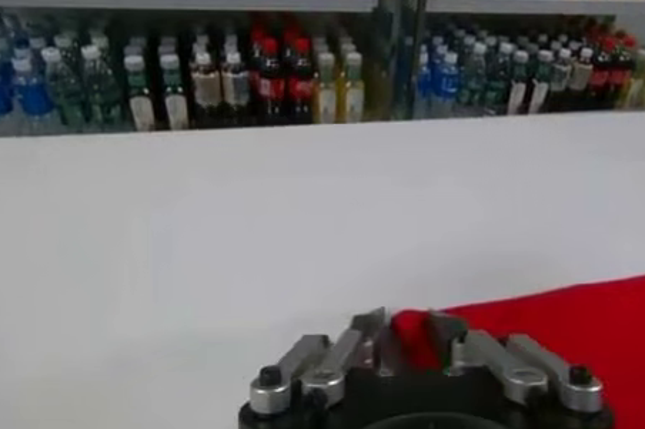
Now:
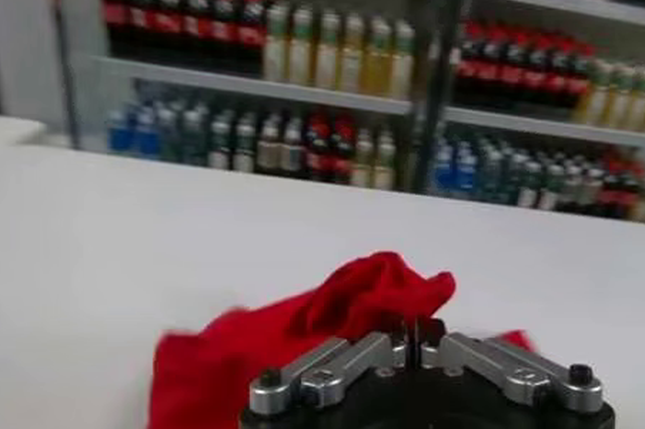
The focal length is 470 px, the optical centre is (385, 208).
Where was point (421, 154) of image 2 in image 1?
[397, 60]
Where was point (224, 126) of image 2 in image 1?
[138, 60]
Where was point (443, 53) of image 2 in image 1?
out of view
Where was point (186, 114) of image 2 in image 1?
[82, 52]
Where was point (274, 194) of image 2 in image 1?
[308, 159]
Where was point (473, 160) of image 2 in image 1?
[453, 57]
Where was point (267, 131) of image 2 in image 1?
[199, 58]
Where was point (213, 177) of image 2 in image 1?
[193, 147]
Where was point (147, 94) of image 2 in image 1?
[15, 30]
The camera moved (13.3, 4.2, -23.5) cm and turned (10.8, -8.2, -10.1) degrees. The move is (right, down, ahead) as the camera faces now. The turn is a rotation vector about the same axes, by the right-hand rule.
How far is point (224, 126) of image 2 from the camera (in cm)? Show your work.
Same point in image 1: (138, 60)
Lens distortion: small
With the camera's turn undone = (138, 60) rotated by (-10.8, 8.2, 10.1) degrees = (246, 127)
Disparity in x = 246 - 224 = 22 px
Pixels from centre = 246 - 385 = -139 px
Depth = (focal length * move right - pixels from centre * move ahead) / disparity = (470 * 13.3 - (-139) * (-23.5)) / 22 = (6251 - 3266.5) / 22 = 2984.5 / 22 = 135.7 cm
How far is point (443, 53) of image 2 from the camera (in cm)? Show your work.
Same point in image 1: out of view, so can't triangulate
Estimated depth ≈ 122.8 cm
